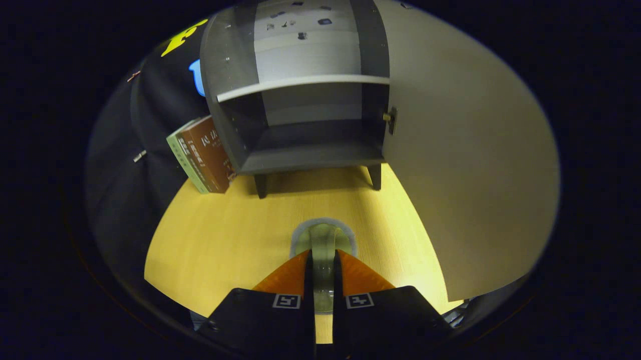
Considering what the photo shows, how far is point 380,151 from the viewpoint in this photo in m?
0.375

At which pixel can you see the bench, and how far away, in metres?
(225, 235), 0.360 metres

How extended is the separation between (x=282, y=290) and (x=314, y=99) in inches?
24.55

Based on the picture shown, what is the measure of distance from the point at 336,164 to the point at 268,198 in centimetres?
23.1

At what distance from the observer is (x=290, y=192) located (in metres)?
0.469

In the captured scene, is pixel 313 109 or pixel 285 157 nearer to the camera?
pixel 285 157

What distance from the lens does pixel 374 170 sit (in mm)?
430

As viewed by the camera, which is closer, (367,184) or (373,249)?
(373,249)

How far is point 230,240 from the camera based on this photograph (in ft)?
1.137

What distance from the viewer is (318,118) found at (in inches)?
23.03

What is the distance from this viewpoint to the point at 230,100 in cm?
28.3

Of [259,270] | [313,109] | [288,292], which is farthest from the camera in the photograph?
[313,109]

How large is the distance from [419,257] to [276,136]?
557 millimetres

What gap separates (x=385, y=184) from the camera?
1.529 ft

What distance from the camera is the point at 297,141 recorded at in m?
0.451

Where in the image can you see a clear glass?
(323, 250)

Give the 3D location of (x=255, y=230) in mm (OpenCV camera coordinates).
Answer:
(-173, 125, 372)

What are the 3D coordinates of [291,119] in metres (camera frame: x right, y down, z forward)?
(-0.131, -0.298, 0.581)

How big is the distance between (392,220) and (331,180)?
8.90 inches
